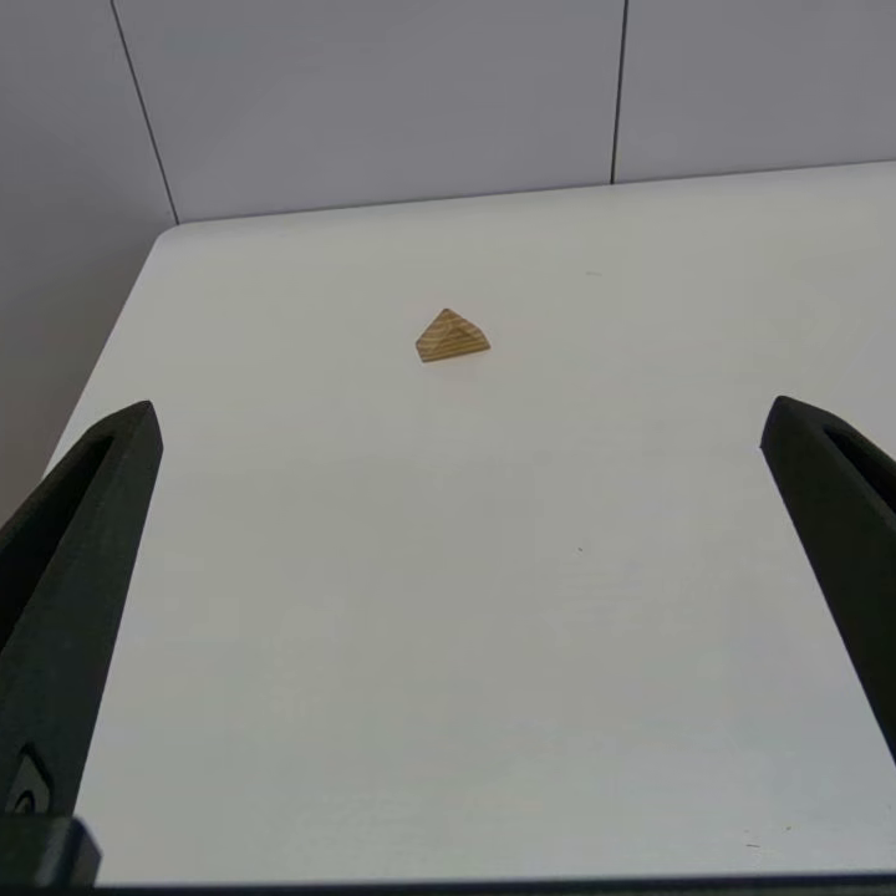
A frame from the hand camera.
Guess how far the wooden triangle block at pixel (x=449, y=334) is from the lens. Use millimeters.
547 mm
